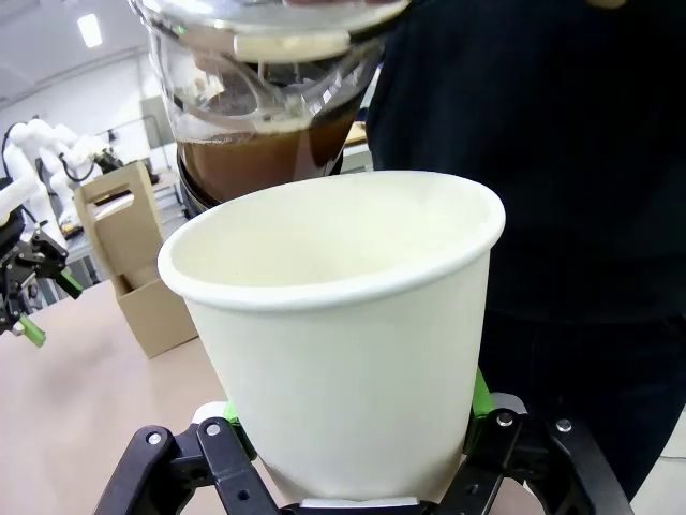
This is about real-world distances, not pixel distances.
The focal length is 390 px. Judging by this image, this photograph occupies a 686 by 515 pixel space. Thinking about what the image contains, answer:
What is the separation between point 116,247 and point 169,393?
217 millimetres

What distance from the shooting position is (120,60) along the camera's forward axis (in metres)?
4.766

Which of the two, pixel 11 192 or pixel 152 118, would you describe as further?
pixel 152 118

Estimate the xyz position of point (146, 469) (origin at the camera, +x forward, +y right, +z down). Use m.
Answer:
(0.079, -0.049, 0.051)

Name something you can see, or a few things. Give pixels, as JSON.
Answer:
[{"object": "jug", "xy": [267, 64]}, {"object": "cup", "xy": [344, 353]}]

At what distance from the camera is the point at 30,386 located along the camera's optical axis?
0.417m

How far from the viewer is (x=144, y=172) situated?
0.475m

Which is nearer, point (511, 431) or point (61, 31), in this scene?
point (511, 431)

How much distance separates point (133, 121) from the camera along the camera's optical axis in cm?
518.6

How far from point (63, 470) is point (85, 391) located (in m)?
0.136

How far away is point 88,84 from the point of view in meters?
4.609

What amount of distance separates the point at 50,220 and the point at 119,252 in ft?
5.701

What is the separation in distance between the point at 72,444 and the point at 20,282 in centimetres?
19.1

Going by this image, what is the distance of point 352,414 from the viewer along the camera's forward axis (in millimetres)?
73

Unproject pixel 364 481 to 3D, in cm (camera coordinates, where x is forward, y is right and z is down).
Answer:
(8.5, 0.5, 5.2)

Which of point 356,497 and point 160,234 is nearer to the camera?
point 356,497

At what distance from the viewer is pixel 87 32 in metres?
3.124

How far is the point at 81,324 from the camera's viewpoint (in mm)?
565
